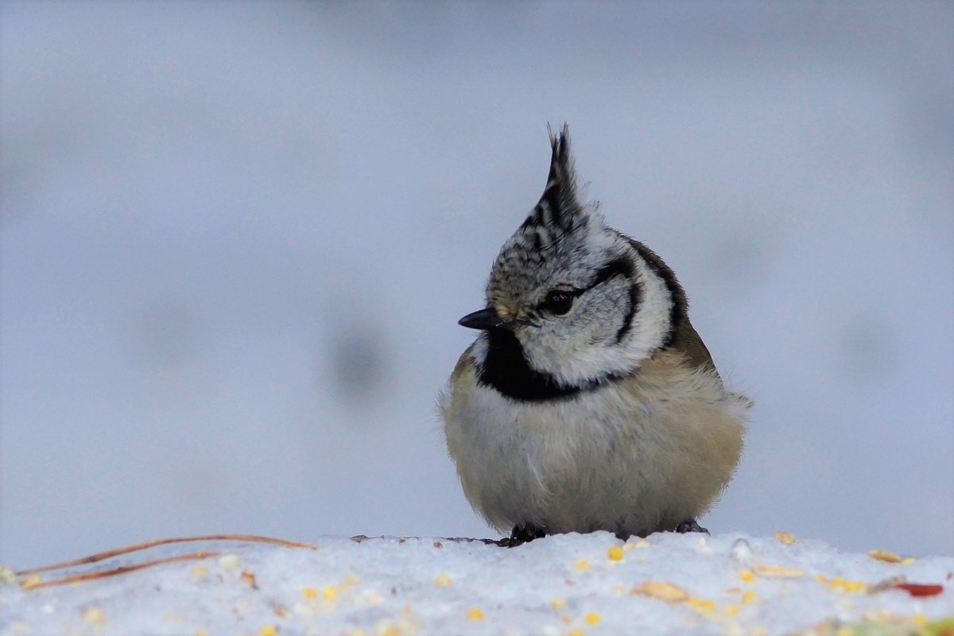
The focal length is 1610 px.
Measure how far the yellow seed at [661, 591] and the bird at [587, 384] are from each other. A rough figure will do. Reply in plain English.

~7 cm

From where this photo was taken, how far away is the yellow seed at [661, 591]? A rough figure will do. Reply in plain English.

28 cm.

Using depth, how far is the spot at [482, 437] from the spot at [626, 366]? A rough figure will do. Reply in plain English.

Best guess: 3 cm.

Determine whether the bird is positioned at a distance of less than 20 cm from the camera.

no

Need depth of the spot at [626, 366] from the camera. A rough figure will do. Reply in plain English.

About 35 cm from the camera.

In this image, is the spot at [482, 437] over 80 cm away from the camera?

no

